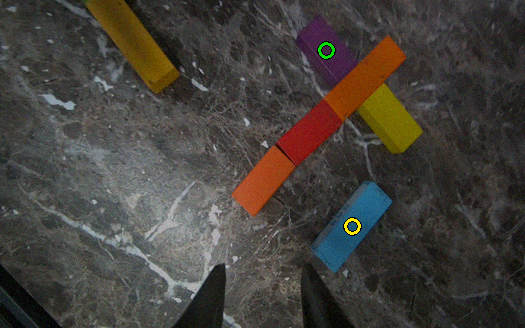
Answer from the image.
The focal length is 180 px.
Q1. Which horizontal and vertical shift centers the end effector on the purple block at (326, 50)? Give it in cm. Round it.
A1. right by 6 centimeters, then up by 10 centimeters

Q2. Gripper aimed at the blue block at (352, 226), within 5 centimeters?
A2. nope

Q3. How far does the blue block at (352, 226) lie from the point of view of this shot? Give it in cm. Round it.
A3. 18 centimeters

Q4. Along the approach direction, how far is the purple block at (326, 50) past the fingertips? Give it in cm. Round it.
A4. 14 centimeters

